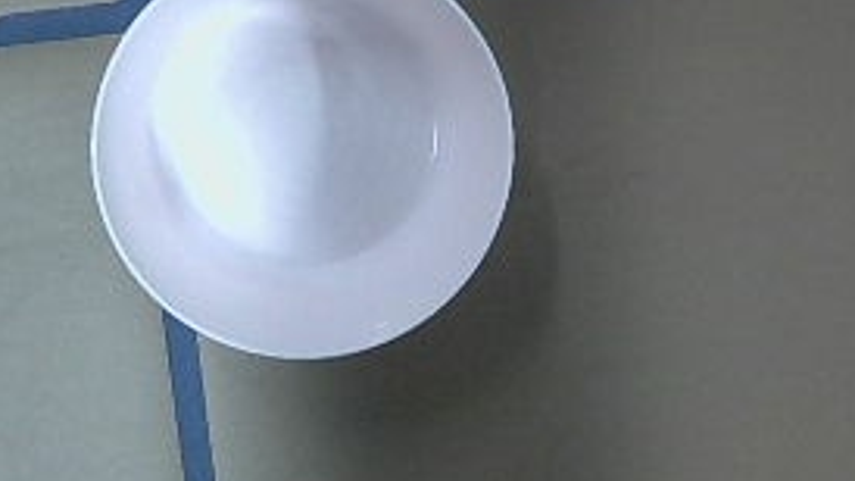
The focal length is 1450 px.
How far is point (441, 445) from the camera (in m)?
0.47
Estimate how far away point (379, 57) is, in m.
0.44
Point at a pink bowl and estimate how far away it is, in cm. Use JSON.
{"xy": [304, 145], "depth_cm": 45.0}
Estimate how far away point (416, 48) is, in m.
0.43
